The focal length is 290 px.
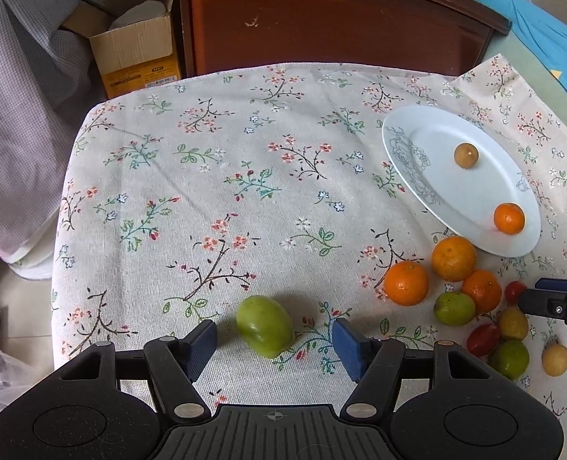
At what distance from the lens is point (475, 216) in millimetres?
231

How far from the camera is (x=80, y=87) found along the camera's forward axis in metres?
0.34

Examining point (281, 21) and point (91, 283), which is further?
point (281, 21)

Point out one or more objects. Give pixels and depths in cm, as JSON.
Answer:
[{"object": "dark wooden cabinet", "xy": [335, 26], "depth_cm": 28.9}, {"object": "green fruit", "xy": [264, 331], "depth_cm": 14.4}, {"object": "cardboard box", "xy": [138, 57], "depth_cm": 34.8}, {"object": "flowered tablecloth", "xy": [236, 160], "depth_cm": 23.9}]

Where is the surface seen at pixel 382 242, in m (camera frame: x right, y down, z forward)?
(0.073, 0.008, 0.208)

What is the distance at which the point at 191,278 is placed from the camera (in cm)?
17.8

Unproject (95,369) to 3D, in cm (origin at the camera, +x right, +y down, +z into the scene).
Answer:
(-6.1, 4.4, 7.3)

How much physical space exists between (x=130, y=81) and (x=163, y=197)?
0.32 meters

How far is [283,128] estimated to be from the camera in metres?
0.27

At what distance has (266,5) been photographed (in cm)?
24.9

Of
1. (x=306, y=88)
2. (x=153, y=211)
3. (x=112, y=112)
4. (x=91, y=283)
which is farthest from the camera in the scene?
(x=306, y=88)

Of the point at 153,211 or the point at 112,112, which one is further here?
the point at 112,112

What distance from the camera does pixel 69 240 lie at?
0.18 meters

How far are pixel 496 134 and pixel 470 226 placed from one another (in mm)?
224

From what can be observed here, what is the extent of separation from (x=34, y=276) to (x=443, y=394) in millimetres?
713

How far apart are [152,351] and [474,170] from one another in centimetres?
33.1

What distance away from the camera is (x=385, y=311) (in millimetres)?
179

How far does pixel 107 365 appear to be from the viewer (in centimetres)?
7.0
